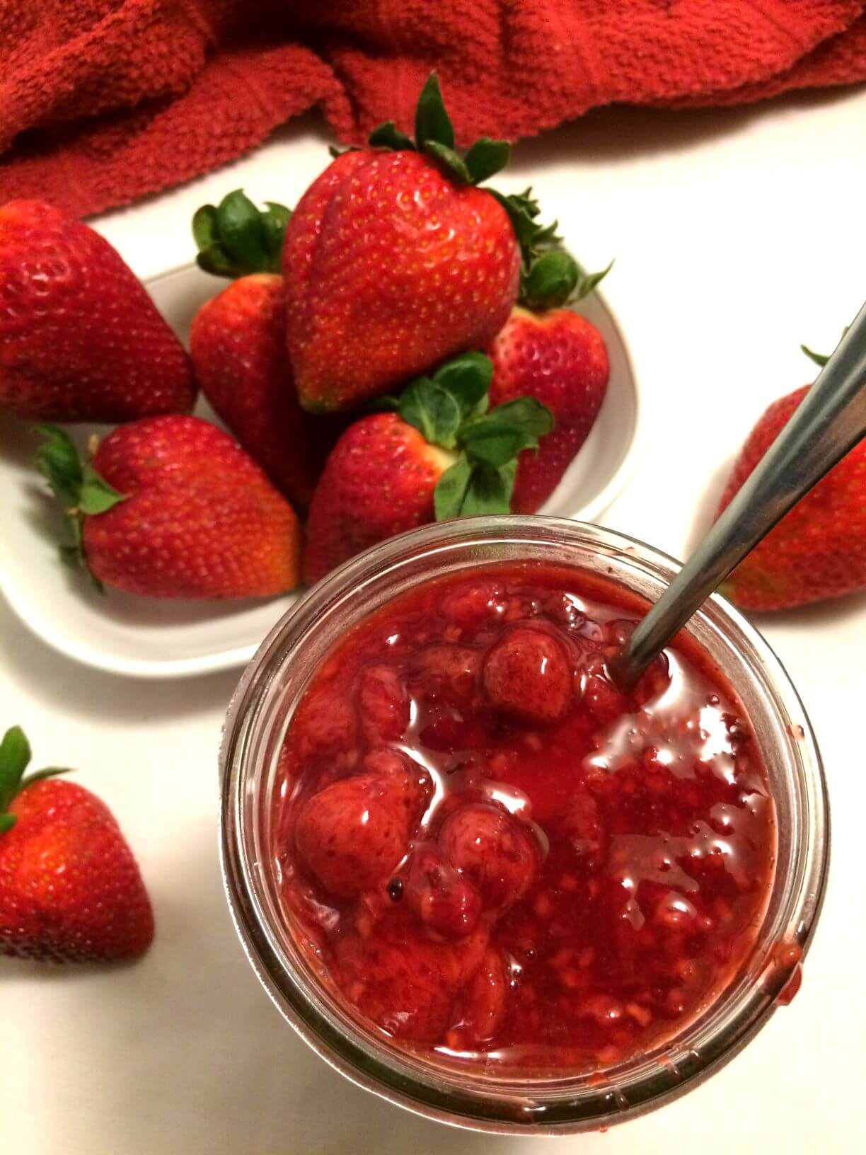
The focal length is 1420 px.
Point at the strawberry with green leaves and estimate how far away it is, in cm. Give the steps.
Pixel: (396, 261)
Endpoints: (318, 411), (438, 83)
Apparent span = √((438 - 318)² + (411 - 83)²) = 349 px
True span ≈ 5.6 cm
Distance from the camera = focal length · true span / apparent span = 1420 · 5.6 / 349 = 22.8 cm
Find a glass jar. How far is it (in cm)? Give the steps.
Pixel: (433, 1076)
Endpoints: (294, 608), (734, 1052)
Apparent span = √((734 - 294)² + (1052 - 608)²) = 625 px
True span ≈ 8.4 cm
Distance from the camera = focal length · true span / apparent span = 1420 · 8.4 / 625 = 19.1 cm
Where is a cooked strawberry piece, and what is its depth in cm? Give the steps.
Pixel: (356, 831)
Endpoints: (315, 877), (405, 775)
Apparent span = √((405 - 315)² + (877 - 775)²) = 136 px
True span ≈ 1.7 cm
Distance from the camera = focal length · true span / apparent span = 1420 · 1.7 / 136 = 17.8 cm
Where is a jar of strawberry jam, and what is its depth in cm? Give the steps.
Pixel: (517, 826)
Endpoints: (301, 604), (734, 1052)
Apparent span = √((734 - 301)² + (1052 - 604)²) = 623 px
True span ≈ 8.3 cm
Distance from the camera = focal length · true span / apparent span = 1420 · 8.3 / 623 = 18.9 cm
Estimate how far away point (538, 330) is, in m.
0.24
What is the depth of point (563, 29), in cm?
27.3
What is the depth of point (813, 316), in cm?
27.5
